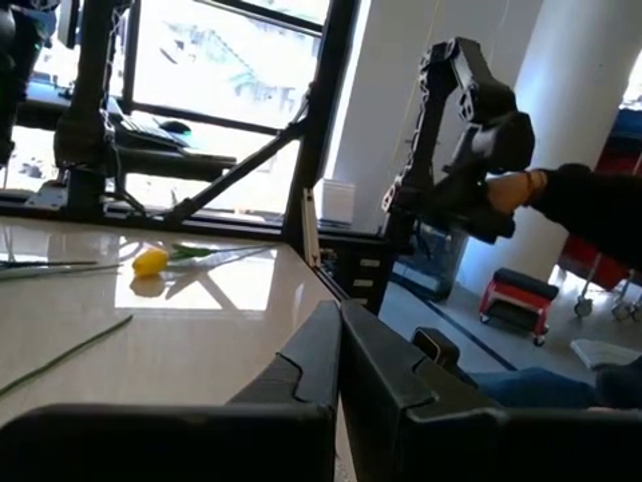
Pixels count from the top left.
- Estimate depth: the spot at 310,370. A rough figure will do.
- Maybe 0.07 m.
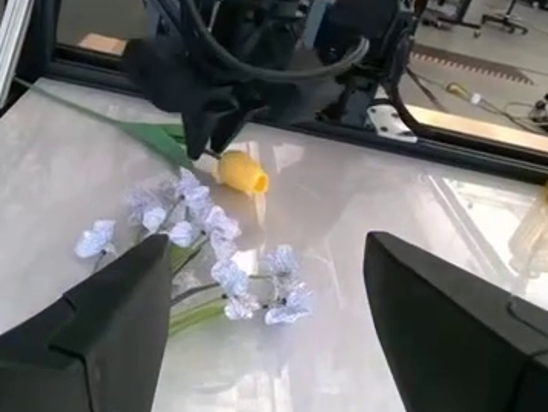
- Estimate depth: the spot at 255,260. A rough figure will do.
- Maybe 0.38 m.
